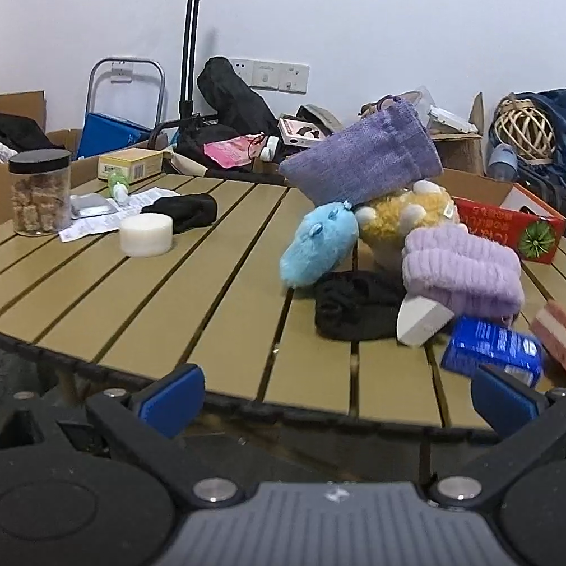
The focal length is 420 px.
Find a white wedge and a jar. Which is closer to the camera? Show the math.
White wedge: at (421, 321), depth ≈ 31.9 cm
Jar: at (40, 195), depth ≈ 39.9 cm
Comparison: 31.9 < 39.9
Answer: white wedge
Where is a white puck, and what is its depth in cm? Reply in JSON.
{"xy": [146, 236], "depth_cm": 40.4}
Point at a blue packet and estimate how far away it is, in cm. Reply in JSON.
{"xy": [493, 346], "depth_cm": 29.2}
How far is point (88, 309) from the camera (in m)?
0.303
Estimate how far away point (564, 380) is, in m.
0.303
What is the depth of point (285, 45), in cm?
115.6
